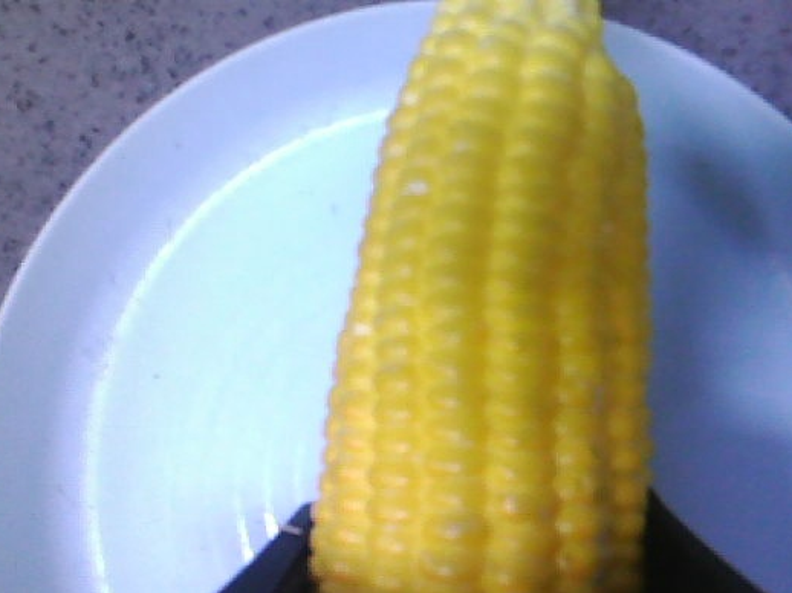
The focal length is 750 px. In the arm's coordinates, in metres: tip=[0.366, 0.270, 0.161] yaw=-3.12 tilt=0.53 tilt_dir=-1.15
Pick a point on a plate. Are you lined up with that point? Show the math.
Plate: at (155, 382)
Going straight down, the gripper lands at: (484, 555)
Offset right in the picture: about -0.078 m
Offset up in the picture: about 0.032 m
Picture right, in the arm's axes = (cos(yaw), sin(yaw)) = (cos(-3.12), sin(-3.12)) = (-1.000, -0.022)
Picture up, in the arm's axes = (-sin(yaw), cos(yaw)) = (0.022, -1.000)
Move = offset right * picture right + offset up * picture up = -0.078 * (-1.000, -0.022) + 0.032 * (0.022, -1.000) = (0.079, -0.030) m
Target = tip + move = (0.366, 0.270) + (0.079, -0.030) = (0.445, 0.240) m
Distance to move = sqrt(0.079^2 + (-0.030)^2) = 0.085 m
Lined up (within 0.02 m)? 0.085 >= 0.02, so no
